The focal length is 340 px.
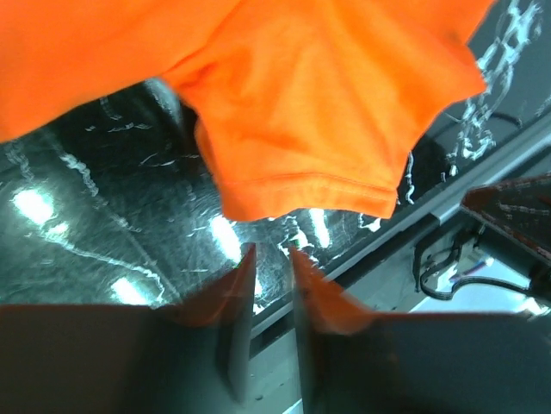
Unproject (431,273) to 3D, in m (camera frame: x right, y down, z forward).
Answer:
(0.153, 0.063, 0.329)

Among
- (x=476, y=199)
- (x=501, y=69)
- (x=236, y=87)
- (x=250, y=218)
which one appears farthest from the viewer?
(x=501, y=69)

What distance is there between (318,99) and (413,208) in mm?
163

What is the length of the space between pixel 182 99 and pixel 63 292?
0.323 feet

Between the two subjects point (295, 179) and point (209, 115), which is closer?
point (209, 115)

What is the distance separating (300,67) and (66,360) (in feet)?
0.433

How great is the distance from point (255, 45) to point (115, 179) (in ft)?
0.244

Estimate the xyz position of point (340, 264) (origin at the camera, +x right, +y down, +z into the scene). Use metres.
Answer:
(0.050, 0.042, 0.264)

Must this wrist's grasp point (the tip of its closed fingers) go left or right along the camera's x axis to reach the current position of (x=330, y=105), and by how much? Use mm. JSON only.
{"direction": "right", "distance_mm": 27}

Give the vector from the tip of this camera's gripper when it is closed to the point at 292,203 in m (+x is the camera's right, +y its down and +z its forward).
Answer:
(0.010, -0.022, 0.024)

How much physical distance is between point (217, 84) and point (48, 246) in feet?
0.302

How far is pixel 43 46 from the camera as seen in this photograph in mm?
96

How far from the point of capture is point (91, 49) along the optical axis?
10.0cm

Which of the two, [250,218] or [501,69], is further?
[501,69]

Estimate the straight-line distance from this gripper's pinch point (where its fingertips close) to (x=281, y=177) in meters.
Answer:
0.036

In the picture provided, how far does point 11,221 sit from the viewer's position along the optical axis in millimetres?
121

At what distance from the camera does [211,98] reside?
0.398ft

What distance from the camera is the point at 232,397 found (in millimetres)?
63

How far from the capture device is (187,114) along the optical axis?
0.134m

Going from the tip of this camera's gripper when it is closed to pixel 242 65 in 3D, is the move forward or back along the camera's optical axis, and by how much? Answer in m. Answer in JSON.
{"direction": "back", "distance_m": 0.026}

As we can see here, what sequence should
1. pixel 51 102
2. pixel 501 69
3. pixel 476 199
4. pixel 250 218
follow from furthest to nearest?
1. pixel 501 69
2. pixel 476 199
3. pixel 250 218
4. pixel 51 102

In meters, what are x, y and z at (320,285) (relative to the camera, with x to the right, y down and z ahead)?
(0.013, 0.022, 0.096)

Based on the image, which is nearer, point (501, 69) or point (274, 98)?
point (274, 98)

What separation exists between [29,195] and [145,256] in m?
0.055

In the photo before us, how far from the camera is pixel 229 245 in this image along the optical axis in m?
0.183

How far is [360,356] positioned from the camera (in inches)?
1.25

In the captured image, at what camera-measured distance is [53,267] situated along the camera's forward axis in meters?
0.138
